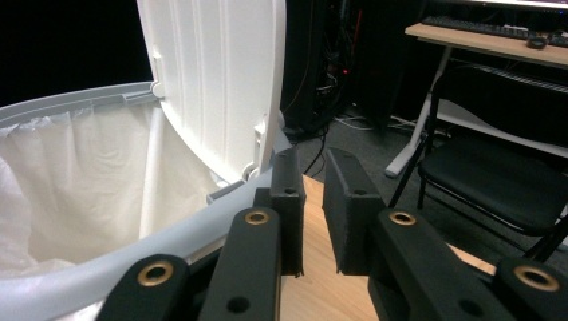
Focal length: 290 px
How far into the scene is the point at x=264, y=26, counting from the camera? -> Roughly 0.118 m.
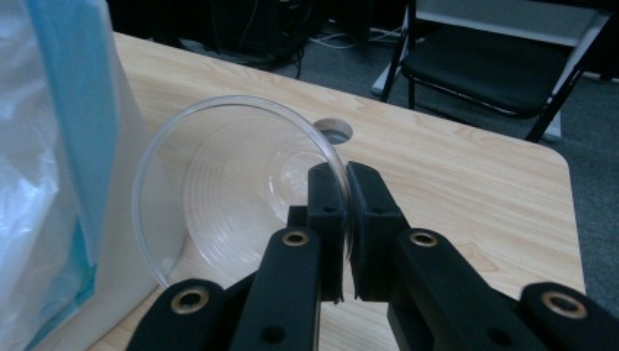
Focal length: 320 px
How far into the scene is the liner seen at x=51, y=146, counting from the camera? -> Roughly 0.108 m.
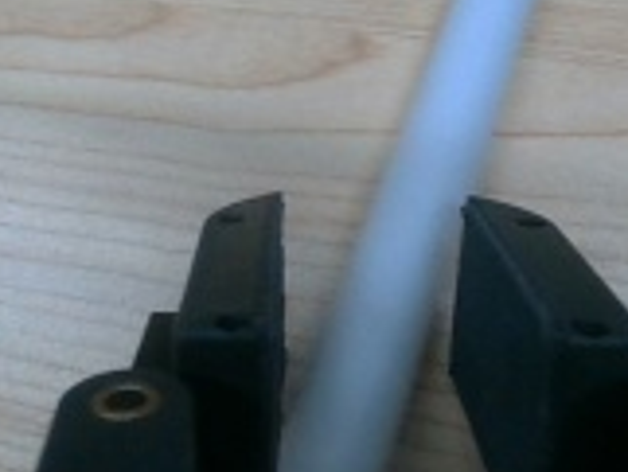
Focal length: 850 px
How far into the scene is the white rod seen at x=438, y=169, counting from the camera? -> Roughly 0.115 m.
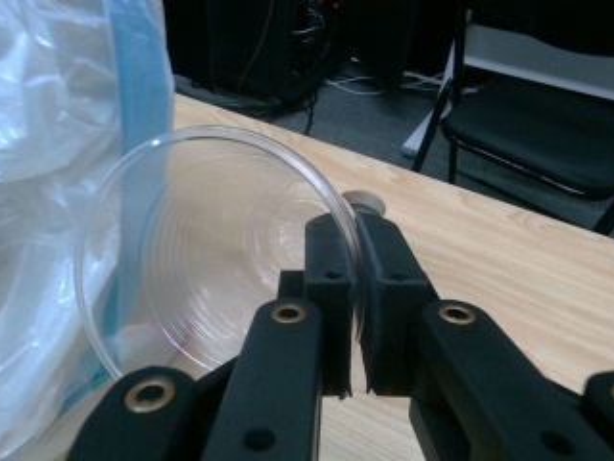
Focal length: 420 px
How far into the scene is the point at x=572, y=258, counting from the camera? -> Roughly 0.372 m.
